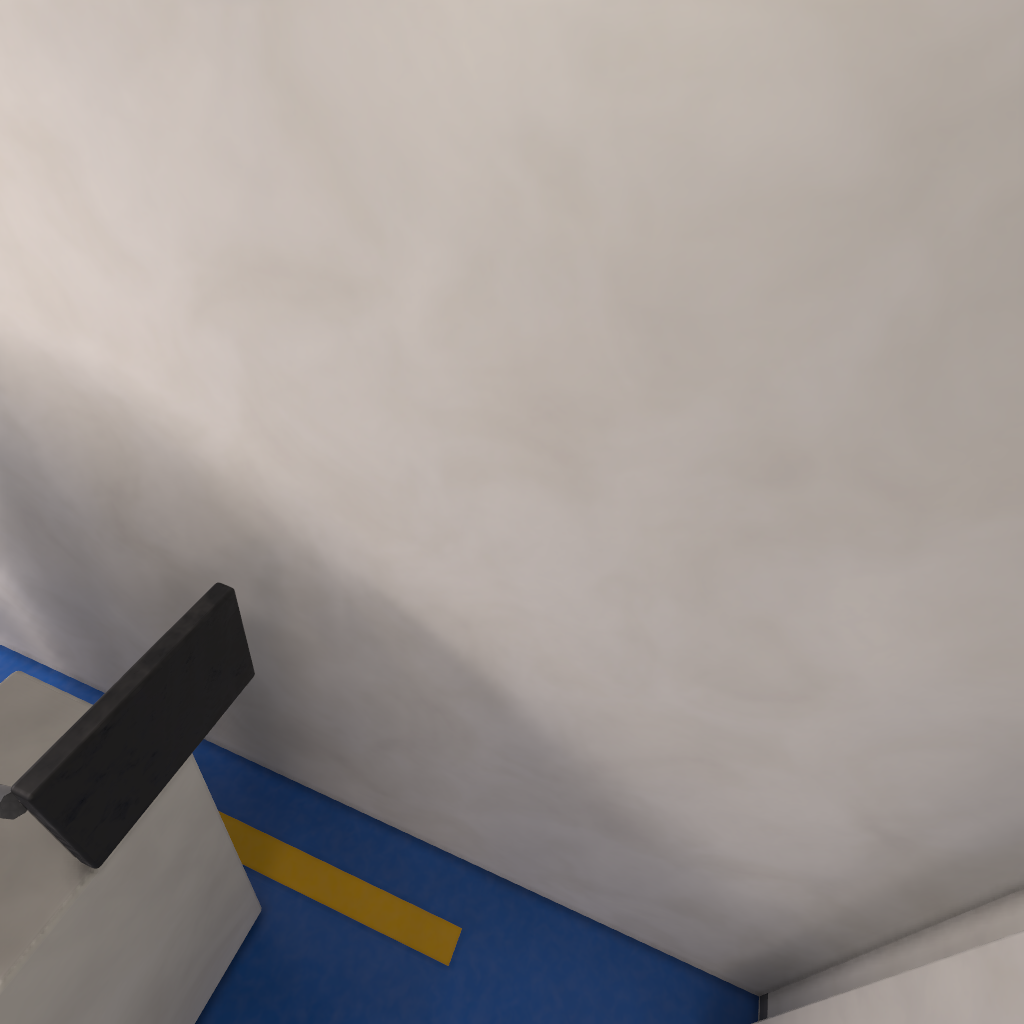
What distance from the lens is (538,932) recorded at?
2.41m

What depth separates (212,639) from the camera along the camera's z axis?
4.321 ft

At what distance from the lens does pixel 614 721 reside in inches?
61.38

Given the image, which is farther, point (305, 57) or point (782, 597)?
point (782, 597)

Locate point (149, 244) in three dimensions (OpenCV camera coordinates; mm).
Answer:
(-679, -501, 1126)

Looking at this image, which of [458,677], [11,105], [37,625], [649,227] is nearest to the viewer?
[649,227]

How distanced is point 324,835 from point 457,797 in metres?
0.77

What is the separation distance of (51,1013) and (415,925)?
1387 mm

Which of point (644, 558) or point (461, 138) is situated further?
point (644, 558)

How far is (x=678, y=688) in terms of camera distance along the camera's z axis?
54.76 inches

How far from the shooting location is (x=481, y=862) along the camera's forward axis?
8.235 feet

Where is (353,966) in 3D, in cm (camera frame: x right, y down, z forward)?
(-59.1, 169.5, 224.2)

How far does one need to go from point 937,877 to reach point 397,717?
152.6cm

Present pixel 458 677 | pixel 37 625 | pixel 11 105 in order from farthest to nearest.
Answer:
pixel 37 625 → pixel 458 677 → pixel 11 105

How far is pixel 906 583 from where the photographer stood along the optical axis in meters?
1.02

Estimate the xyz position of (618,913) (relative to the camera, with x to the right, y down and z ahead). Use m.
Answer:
(0.415, 1.564, 2.342)

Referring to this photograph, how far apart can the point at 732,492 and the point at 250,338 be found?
956mm

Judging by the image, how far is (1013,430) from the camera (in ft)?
2.69

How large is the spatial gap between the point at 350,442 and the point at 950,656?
3.977ft

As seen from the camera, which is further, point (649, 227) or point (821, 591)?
point (821, 591)

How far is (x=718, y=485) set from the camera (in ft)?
3.37

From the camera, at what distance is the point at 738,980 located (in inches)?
92.26

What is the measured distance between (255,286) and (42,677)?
2738 millimetres
